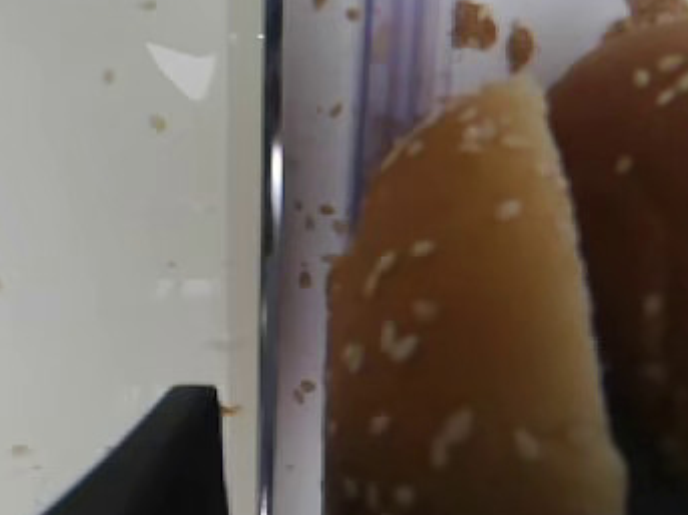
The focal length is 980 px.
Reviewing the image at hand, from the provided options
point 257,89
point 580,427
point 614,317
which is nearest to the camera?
point 580,427

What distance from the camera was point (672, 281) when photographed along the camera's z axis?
0.105 meters

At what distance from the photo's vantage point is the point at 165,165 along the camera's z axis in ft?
0.565

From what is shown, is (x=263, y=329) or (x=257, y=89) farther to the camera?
(x=263, y=329)

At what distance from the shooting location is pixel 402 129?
0.169 m

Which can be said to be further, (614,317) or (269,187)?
(269,187)

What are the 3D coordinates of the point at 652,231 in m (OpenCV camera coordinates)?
(0.034, -0.003, 0.108)

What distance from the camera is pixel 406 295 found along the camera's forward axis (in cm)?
8.4

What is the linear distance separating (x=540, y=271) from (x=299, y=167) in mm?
96

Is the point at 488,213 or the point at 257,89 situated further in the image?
the point at 257,89

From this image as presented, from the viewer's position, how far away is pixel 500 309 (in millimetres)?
80

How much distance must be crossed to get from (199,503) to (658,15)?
0.347ft

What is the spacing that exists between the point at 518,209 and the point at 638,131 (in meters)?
0.034

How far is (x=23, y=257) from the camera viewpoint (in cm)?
18.1

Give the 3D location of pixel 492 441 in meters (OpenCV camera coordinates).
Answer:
(0.012, 0.014, 0.077)

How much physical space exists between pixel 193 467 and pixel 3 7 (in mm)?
89

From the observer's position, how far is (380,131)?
17.0 cm

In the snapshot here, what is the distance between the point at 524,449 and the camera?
0.076 metres

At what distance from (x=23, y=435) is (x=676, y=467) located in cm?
13.8

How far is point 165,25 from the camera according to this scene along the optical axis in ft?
0.526

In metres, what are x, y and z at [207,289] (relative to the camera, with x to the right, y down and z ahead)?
(-0.025, 0.006, 0.184)

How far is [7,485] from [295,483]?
132 millimetres

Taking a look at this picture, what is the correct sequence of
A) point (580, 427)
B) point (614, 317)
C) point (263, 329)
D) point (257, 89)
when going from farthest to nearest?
point (263, 329) → point (257, 89) → point (614, 317) → point (580, 427)
